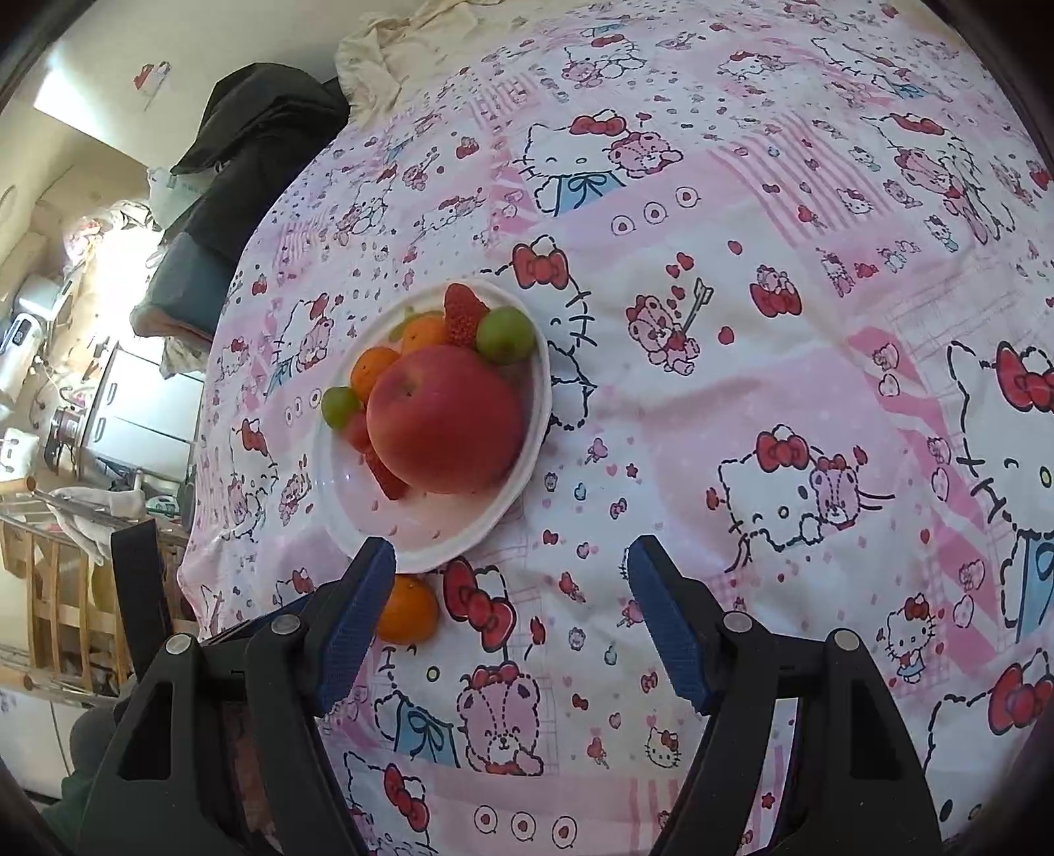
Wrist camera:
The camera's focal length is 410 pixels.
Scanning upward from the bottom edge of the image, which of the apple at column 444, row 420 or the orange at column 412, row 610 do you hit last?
The apple
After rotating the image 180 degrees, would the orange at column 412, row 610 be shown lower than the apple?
No
